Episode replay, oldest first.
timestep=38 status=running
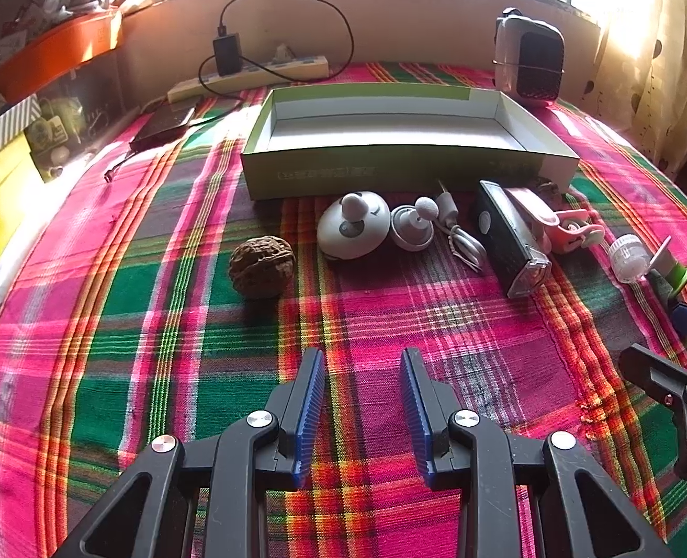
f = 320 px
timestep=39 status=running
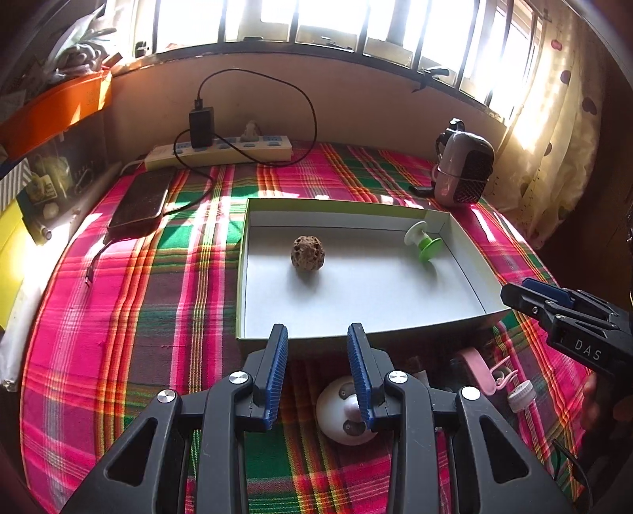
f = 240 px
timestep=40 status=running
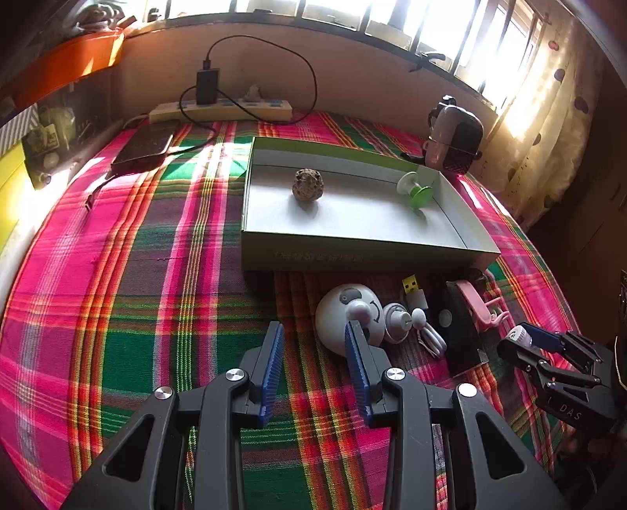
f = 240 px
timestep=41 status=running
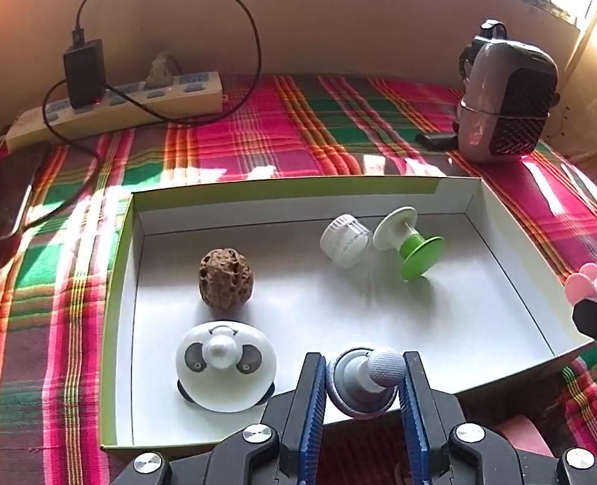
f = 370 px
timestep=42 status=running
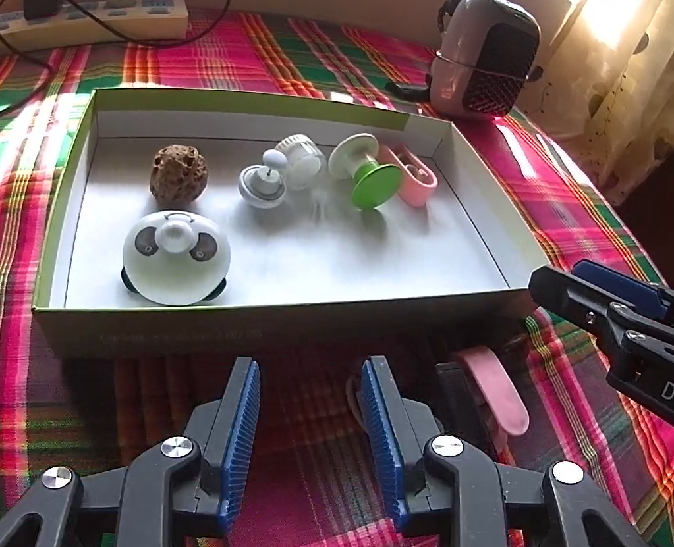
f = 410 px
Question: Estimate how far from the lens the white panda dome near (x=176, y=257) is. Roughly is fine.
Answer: 15 cm.

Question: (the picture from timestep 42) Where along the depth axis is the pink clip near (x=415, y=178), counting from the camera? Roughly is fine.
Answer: 24 cm.

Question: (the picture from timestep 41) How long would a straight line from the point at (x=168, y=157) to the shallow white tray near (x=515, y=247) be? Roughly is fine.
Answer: 28 cm.

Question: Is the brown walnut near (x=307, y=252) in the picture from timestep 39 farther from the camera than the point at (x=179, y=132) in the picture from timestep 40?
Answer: Nope.

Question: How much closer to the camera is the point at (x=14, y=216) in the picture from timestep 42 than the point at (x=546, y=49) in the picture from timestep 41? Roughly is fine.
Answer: 35 cm.

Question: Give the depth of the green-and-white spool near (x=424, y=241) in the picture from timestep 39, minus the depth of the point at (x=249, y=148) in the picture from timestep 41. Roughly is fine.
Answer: -8 cm.

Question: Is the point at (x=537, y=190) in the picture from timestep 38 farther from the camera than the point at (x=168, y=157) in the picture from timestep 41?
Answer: Nope.

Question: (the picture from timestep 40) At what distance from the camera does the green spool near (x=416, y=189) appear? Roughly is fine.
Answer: 24 cm.

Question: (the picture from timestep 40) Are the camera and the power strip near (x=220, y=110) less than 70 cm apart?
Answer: Yep.

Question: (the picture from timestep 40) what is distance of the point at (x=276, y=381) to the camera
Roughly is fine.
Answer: 9 cm.

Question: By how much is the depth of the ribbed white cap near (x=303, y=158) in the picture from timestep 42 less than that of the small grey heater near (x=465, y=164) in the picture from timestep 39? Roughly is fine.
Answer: 8 cm.

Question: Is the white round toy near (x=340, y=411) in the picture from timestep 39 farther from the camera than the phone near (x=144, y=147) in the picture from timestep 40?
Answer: Nope.

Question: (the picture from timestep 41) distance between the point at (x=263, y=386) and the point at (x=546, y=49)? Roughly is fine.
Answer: 74 cm.

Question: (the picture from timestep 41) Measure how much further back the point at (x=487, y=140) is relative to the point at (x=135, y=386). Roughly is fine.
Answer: 15 cm.

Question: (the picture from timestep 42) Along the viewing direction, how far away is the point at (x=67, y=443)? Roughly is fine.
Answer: 11 cm.

